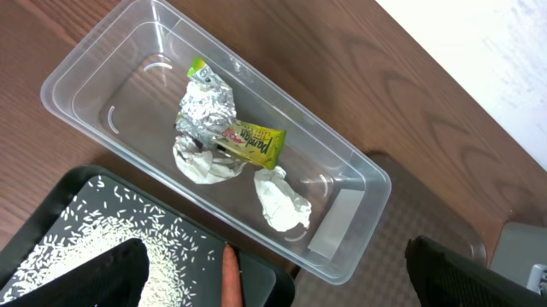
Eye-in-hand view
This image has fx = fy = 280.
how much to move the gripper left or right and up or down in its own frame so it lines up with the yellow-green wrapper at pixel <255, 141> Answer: left 23 millimetres, down 57 millimetres
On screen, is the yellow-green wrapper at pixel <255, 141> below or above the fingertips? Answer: above
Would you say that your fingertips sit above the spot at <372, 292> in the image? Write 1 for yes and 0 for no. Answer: 1
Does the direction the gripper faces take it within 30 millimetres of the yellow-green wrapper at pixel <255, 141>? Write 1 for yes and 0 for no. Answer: 0
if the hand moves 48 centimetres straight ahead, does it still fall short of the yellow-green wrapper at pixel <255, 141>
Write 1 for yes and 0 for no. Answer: 0
